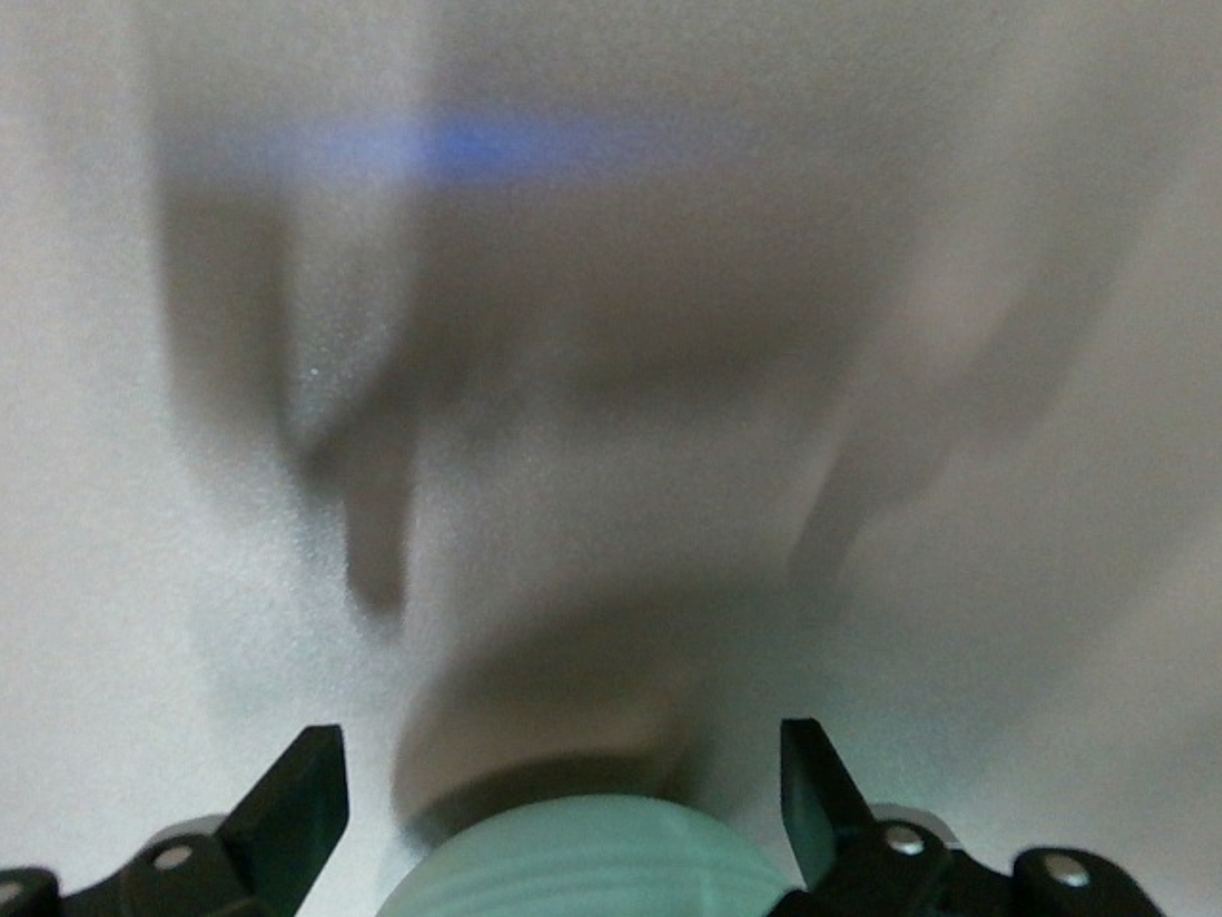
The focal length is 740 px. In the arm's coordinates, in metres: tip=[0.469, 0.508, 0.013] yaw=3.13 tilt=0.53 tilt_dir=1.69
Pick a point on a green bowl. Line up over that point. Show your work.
Green bowl: at (590, 860)
Where the gripper would land: (564, 680)
Offset right in the image ≈ 0.004 m
Offset up in the image ≈ -0.015 m
Image right, in the arm's axes = (cos(yaw), sin(yaw)) = (cos(3.13), sin(3.13)) = (-1.000, 0.012)
Image up, in the arm's axes = (-sin(yaw), cos(yaw)) = (-0.012, -1.000)
Move = offset right × image right + offset up × image up = 0.004 × (-1.000, 0.012) + (-0.015) × (-0.012, -1.000) = (-0.004, 0.015) m
Goal = tip + move = (0.469, 0.508) + (-0.004, 0.015) = (0.465, 0.523) m
Distance to move = √((-0.004)² + 0.015²) = 0.016 m
Lined up to begin with (within 0.02 m)? 0.016 < 0.02, so yes
